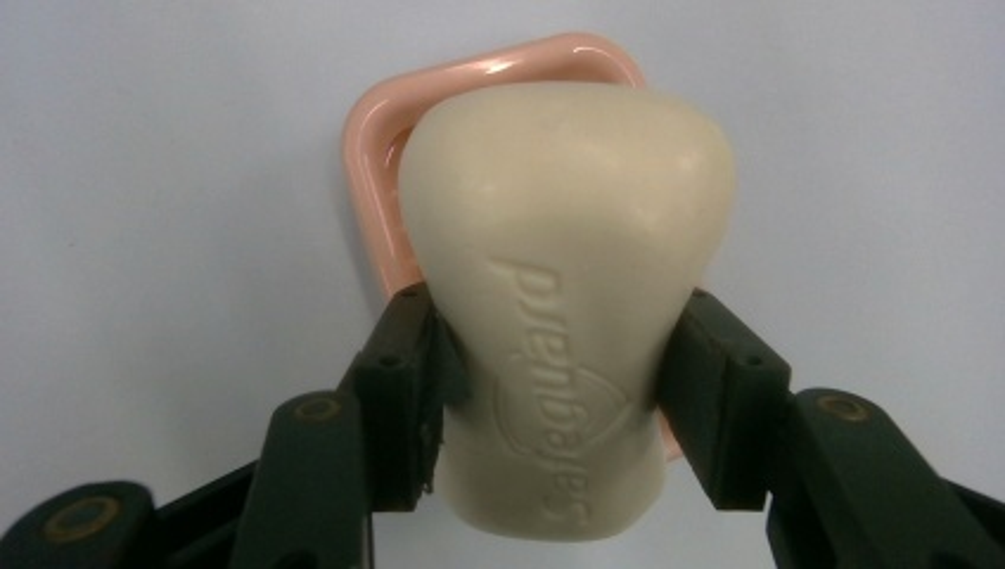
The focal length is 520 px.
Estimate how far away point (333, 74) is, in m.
0.162
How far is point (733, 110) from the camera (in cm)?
18.5
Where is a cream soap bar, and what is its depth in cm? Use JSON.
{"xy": [567, 176], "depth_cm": 7.4}
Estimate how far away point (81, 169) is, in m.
0.152
